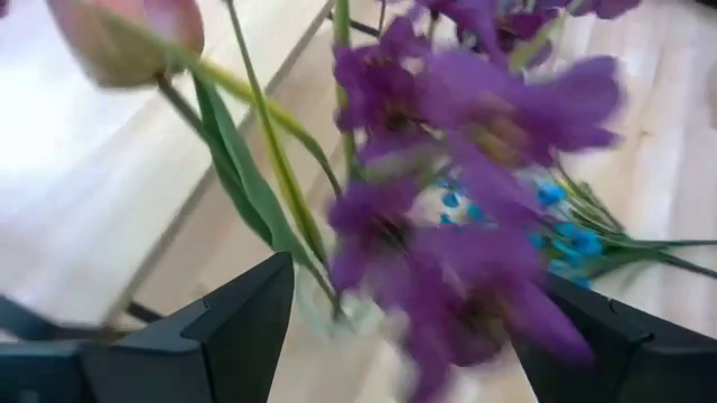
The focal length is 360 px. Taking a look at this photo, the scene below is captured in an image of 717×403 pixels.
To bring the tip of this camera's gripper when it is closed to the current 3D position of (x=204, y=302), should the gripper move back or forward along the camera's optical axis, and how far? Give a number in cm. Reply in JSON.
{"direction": "back", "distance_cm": 3.7}

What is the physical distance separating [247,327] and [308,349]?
0.956 feet

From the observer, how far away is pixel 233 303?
0.071m

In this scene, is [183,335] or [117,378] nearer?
[117,378]

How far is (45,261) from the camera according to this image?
321 mm

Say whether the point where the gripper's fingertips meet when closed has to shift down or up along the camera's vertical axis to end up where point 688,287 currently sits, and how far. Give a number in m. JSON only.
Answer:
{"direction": "down", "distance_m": 0.074}

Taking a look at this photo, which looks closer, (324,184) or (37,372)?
(37,372)

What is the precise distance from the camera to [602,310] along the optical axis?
0.069m

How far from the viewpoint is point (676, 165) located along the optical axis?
479mm

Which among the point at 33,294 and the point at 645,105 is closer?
the point at 33,294

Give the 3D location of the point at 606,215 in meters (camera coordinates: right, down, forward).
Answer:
(0.293, 0.013, 0.430)

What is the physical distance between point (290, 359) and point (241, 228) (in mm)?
142

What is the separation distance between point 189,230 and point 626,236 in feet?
1.610

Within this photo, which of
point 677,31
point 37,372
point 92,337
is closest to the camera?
point 37,372

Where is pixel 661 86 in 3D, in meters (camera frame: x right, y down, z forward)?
(0.444, -0.175, 0.532)

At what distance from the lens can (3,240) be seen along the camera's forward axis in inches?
12.70

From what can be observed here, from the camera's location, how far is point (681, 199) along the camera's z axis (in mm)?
456

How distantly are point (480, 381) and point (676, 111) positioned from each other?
19.49 inches

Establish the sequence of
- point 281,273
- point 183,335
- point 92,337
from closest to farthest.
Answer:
point 183,335 → point 281,273 → point 92,337

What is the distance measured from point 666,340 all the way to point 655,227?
1.600 ft

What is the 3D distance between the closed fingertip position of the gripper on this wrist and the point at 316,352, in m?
0.265

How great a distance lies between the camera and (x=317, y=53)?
495 millimetres

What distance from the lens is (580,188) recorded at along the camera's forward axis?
441 mm

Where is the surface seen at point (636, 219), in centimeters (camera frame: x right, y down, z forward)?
(33.6, 1.8, 43.8)

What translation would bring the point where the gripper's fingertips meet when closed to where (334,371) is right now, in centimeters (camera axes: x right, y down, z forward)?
(-3.5, 13.5, 22.5)

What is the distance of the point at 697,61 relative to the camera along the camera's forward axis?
1.809 feet

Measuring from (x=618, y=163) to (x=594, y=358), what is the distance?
506 millimetres
